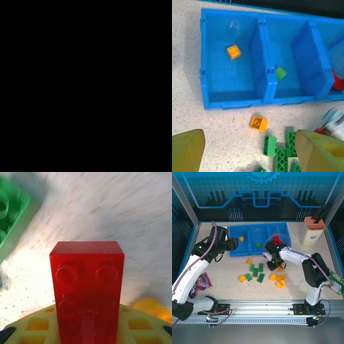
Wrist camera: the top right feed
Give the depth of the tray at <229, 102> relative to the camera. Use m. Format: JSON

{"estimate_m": 0.329}

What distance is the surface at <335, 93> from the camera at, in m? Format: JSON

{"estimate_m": 0.483}

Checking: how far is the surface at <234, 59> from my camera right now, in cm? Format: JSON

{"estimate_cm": 42.6}

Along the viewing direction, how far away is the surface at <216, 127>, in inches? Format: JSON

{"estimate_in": 14.0}

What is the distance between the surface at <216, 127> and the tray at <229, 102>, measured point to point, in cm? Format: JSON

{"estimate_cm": 8.3}

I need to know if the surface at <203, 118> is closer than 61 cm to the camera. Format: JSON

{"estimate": true}

